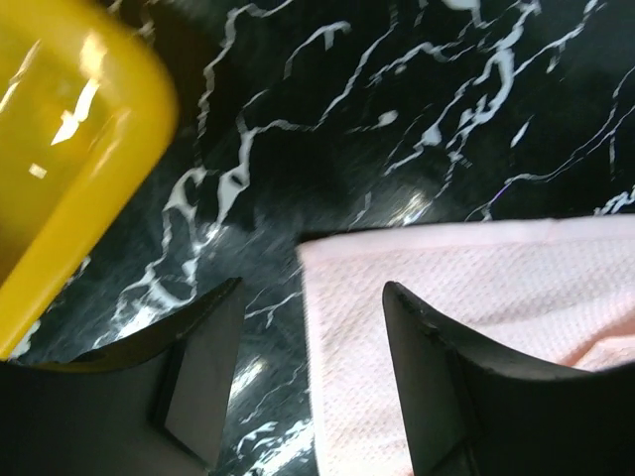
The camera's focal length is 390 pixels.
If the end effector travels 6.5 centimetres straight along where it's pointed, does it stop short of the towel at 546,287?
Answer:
No.
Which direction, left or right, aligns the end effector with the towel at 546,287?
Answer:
Right.
